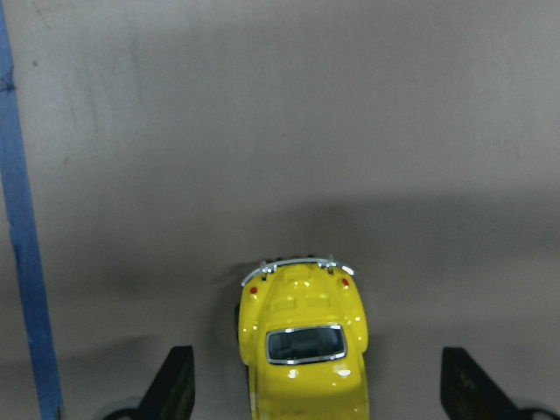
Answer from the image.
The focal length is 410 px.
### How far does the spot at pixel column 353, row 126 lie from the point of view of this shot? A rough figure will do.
Approximately 158 millimeters

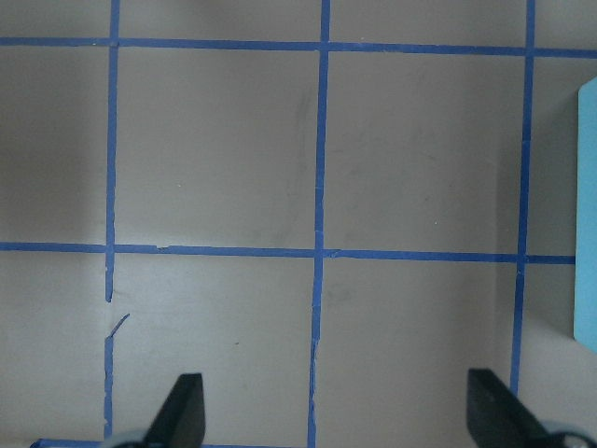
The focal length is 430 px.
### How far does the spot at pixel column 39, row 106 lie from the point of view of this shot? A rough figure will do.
Approximately 506 millimeters

